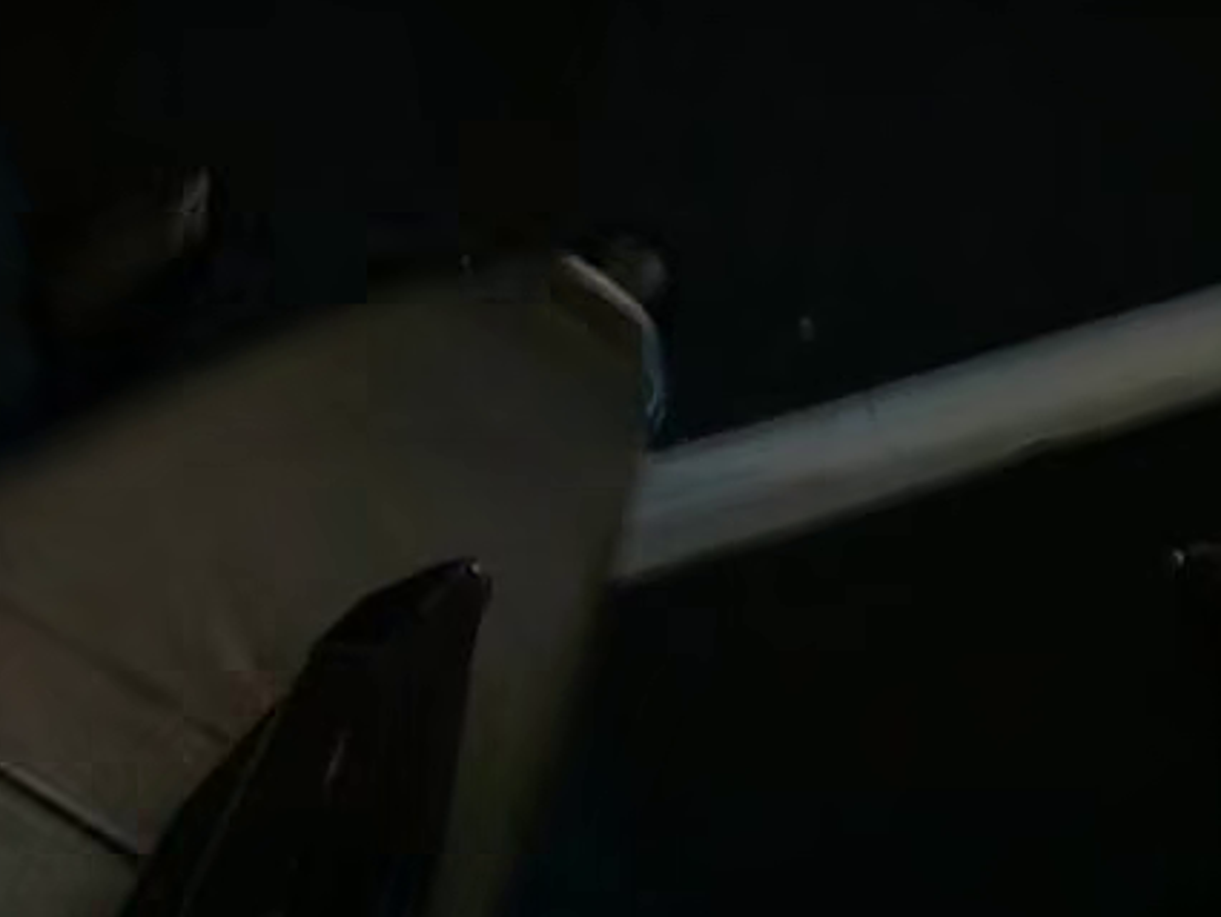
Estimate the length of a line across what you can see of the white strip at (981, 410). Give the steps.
Real span ≈ 5.6 cm
Edge pixels: (967, 363), (997, 462)
Span in pixels = √((997 − 967)² + (462 − 363)²) = 103 px
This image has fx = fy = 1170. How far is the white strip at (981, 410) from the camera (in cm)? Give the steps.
Depth = focal length × real span / span in pixels = 1170 × 5.6 / 103 = 63.6 cm
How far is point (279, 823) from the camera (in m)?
0.074
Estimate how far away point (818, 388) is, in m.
0.630
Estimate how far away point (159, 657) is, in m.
0.101
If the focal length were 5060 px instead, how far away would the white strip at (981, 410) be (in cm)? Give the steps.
Depth = focal length × real span / span in pixels = 5060 × 5.6 / 103 = 275.1 cm
